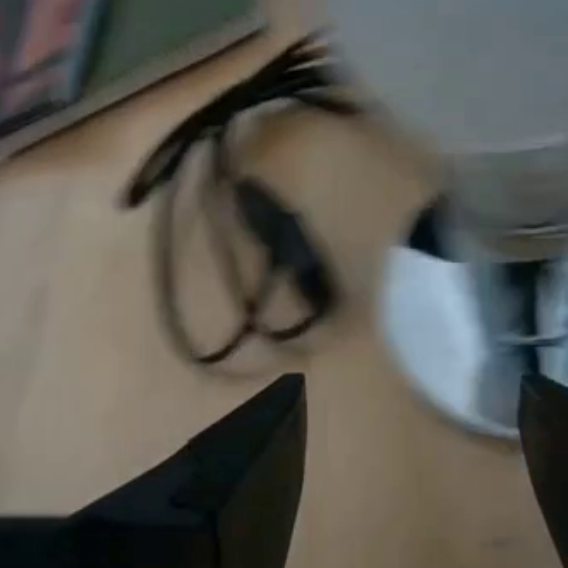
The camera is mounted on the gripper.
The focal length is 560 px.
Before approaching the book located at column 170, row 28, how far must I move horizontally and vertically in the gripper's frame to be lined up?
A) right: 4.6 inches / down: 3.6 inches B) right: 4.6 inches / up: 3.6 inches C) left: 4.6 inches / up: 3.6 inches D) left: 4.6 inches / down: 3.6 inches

C)

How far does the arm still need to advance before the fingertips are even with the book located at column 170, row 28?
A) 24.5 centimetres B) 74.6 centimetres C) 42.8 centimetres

A)

